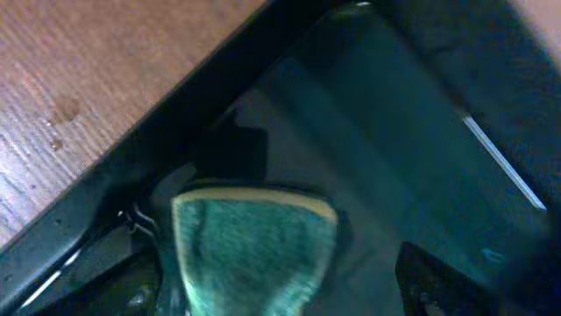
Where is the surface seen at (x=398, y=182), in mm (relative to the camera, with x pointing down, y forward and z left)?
(11, 131, -54)

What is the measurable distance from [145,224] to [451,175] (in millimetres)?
138

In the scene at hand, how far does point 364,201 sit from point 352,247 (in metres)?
0.021

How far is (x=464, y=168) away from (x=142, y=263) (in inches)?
5.60

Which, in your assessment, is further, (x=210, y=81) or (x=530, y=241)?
(x=530, y=241)

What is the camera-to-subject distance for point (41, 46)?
10.8 centimetres

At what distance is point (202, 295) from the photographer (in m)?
0.101

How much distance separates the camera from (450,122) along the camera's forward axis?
0.135 meters

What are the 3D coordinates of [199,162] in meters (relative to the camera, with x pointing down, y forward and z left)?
(0.002, 0.114, 0.033)

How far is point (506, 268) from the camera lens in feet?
0.464

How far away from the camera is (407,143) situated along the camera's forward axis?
5.17 inches

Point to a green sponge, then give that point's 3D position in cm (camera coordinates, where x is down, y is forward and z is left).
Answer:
(254, 250), at (3.3, 10.1, 0.9)

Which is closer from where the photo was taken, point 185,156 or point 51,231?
point 51,231

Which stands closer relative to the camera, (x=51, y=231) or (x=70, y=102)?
(x=51, y=231)

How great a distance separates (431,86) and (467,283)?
96 mm

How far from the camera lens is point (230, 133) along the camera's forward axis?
117 millimetres

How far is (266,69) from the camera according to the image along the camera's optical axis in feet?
0.389

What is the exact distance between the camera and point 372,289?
130 mm
